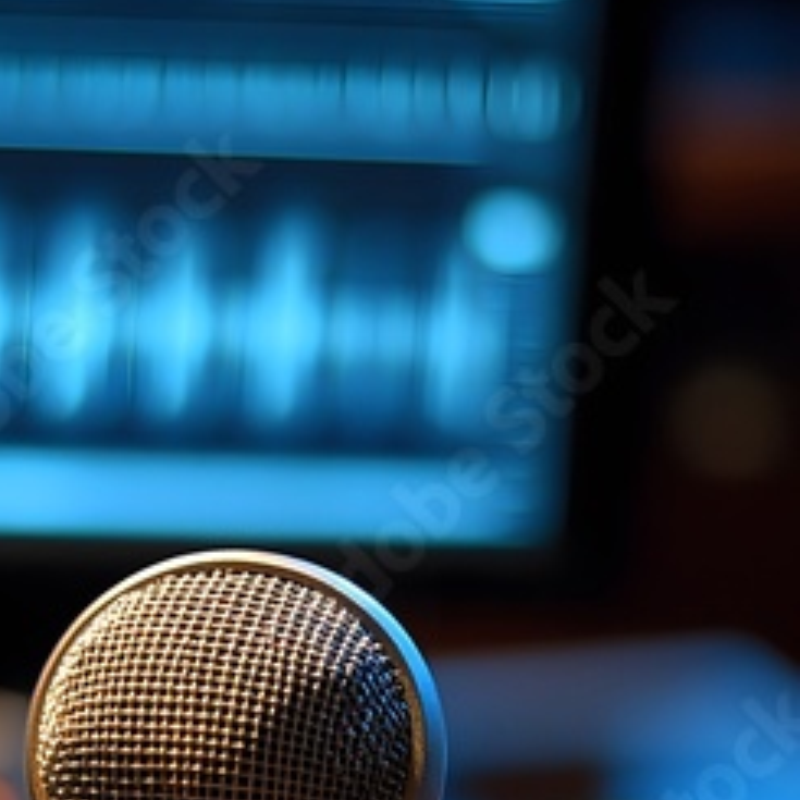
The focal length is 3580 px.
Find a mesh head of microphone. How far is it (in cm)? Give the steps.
Position in the image: (226, 742)
Edges: (34, 788), (416, 697)
Size in pixels = sqrt((416 - 34)^2 + (788 - 697)^2) = 393 px
Real size ≈ 4.7 cm
Distance from the camera = focal length * real size / size in pixels = 3580 * 4.7 / 393 = 42.8 cm
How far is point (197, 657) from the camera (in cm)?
43.2
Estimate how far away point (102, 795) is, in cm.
43.3
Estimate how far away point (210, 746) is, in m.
0.43
